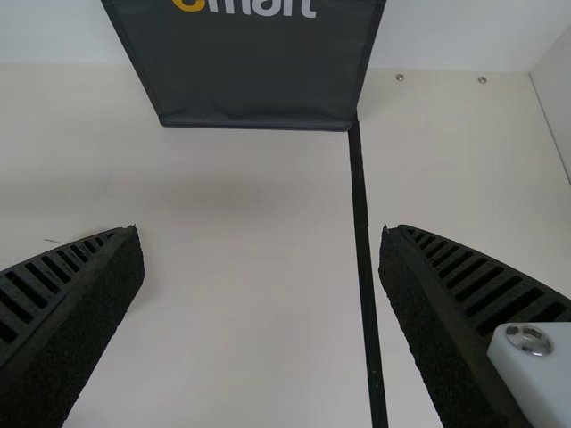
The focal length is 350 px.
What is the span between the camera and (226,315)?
0.42m

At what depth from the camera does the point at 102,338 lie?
0.09 metres

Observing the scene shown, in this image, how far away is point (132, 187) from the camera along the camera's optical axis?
19.40 inches

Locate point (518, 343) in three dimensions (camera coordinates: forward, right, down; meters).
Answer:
(0.061, 0.041, 0.023)

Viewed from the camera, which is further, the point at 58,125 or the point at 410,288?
the point at 58,125

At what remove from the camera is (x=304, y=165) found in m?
0.52

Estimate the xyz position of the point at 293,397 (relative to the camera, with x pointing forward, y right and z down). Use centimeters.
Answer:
(38.8, 0.9, 20.5)

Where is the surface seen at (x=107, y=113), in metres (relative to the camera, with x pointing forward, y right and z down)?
(0.546, -0.280, -0.157)

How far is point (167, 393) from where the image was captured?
1.266 ft

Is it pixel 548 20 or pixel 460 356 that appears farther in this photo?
pixel 548 20

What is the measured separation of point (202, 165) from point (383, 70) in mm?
348

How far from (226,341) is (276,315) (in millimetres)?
66

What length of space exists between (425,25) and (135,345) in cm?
60.4

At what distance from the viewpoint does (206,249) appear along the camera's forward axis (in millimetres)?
457

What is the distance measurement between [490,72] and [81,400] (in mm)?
771

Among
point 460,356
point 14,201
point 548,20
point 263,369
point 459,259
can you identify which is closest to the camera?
point 460,356

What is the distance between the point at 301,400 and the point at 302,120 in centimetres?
37.5

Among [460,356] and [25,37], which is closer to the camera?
[460,356]

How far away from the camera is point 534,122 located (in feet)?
1.84

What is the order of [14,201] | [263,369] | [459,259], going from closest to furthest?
[459,259] < [263,369] < [14,201]

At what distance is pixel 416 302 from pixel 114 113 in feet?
1.90

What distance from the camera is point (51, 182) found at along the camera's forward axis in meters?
0.49

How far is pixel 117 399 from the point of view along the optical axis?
383mm
